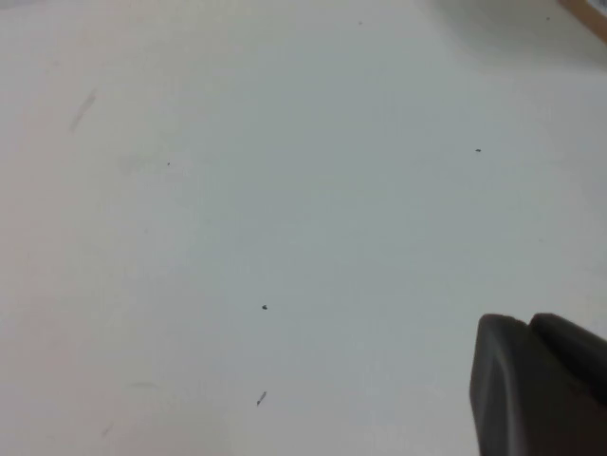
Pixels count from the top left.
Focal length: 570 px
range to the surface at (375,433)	231 mm.
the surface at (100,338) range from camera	290 mm.
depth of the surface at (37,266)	335 mm.
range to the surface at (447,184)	325 mm.
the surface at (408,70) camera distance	417 mm.
